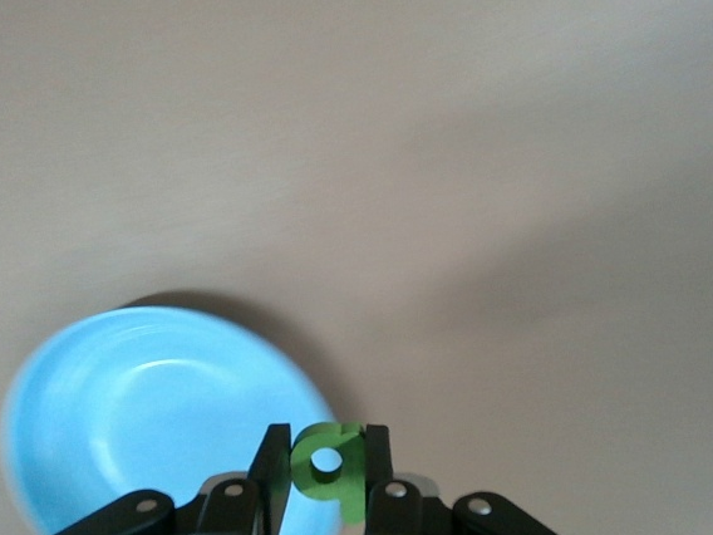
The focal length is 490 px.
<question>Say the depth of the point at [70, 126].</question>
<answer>Roughly 266 millimetres</answer>
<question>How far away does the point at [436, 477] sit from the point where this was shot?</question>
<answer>Roughly 292 millimetres</answer>
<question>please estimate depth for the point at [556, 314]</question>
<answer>Roughly 268 millimetres</answer>
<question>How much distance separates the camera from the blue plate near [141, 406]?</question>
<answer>Roughly 291 millimetres</answer>
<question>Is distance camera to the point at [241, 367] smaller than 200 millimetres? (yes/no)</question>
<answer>No</answer>
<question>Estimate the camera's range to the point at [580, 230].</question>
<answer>Roughly 258 millimetres</answer>
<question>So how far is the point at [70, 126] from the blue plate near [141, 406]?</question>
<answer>Roughly 165 millimetres</answer>
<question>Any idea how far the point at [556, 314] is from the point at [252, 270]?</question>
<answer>Roughly 171 millimetres</answer>
